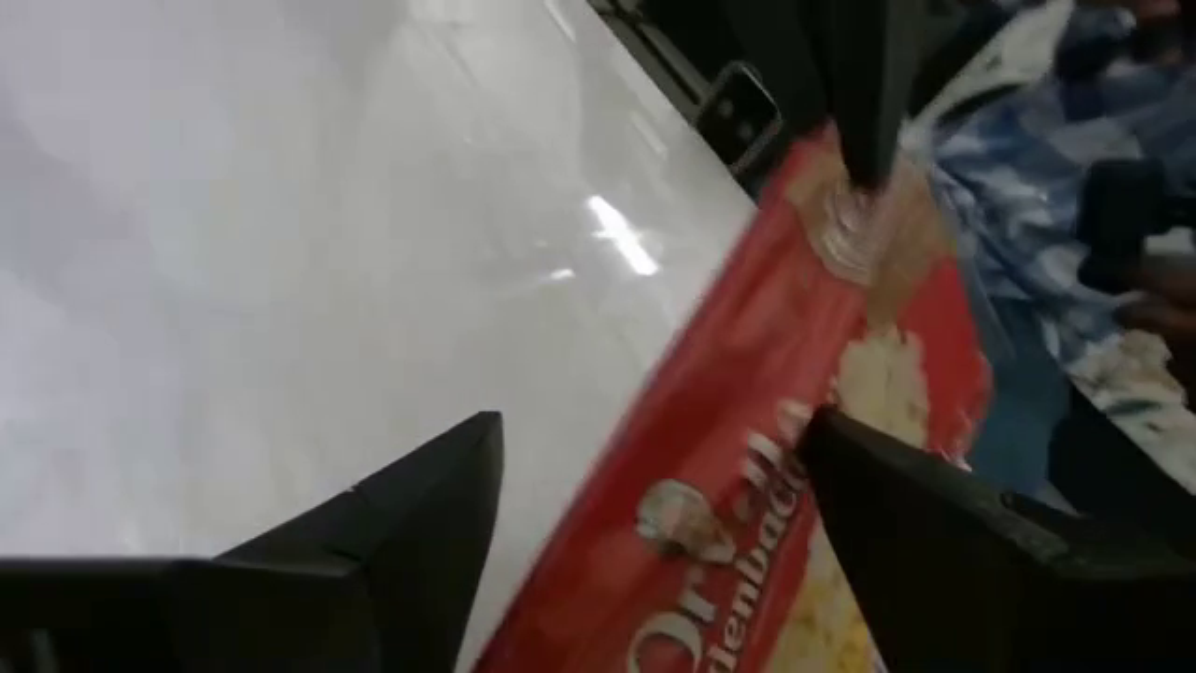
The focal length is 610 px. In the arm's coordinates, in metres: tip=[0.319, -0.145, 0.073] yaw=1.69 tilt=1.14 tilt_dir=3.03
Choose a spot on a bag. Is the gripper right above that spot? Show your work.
Bag: at (785, 466)
Going straight down, the gripper lands at: (659, 448)
Gap right in the picture: about 0.015 m
Gap up in the picture: about -0.009 m
Picture right, in the arm's axes = (cos(yaw), sin(yaw)) = (cos(1.69), sin(1.69)) = (-0.119, 0.993)
Picture up, in the arm's axes = (-sin(yaw), cos(yaw)) = (-0.993, -0.119)
Move = gap right * picture right + gap up * picture up = 0.015 * (-0.119, 0.993) + (-0.009) * (-0.993, -0.119) = (0.007, 0.016) m
Target = tip + move = (0.319, -0.145) + (0.007, 0.016) = (0.326, -0.129) m
Distance to move = sqrt(0.007^2 + 0.016^2) = 0.017 m
Lined up (within 0.02 m)? 0.017 < 0.02, so yes
